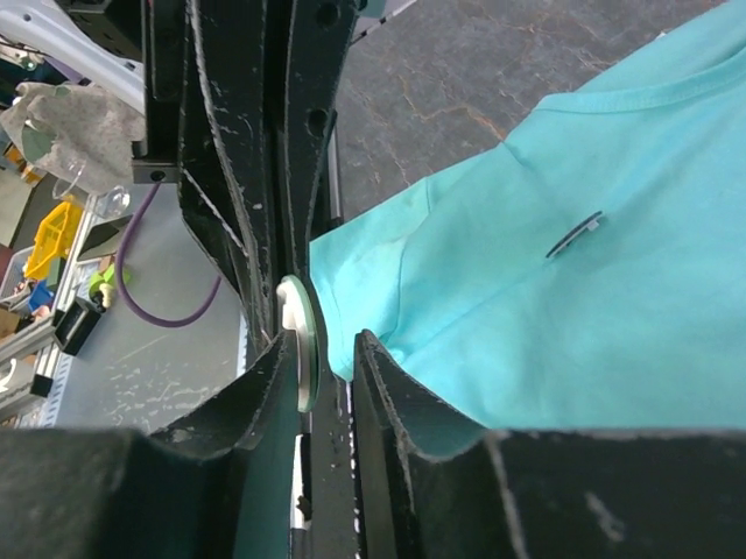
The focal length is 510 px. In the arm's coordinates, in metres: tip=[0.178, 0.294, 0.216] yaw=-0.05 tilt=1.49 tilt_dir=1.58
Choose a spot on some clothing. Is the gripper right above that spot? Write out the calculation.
Clothing: at (654, 328)
Going straight down, the gripper lands at: (532, 471)
Offset right in the image ≈ 0.084 m
Offset up in the image ≈ 0.066 m
Image right, in the arm's axes = (cos(yaw), sin(yaw)) = (cos(-0.05), sin(-0.05)) = (0.999, -0.050)
Image up, in the arm's axes = (-sin(yaw), cos(yaw)) = (0.050, 0.999)
Move = offset right * image right + offset up * image up = 0.084 * (0.999, -0.050) + 0.066 * (0.050, 0.999) = (0.087, 0.062) m
New position = tip + move = (0.178, 0.294) + (0.087, 0.062) = (0.265, 0.356) m
Distance to move = sqrt(0.087^2 + 0.062^2) = 0.107 m
Lined up (within 0.02 m)? 0.107 >= 0.02, so no
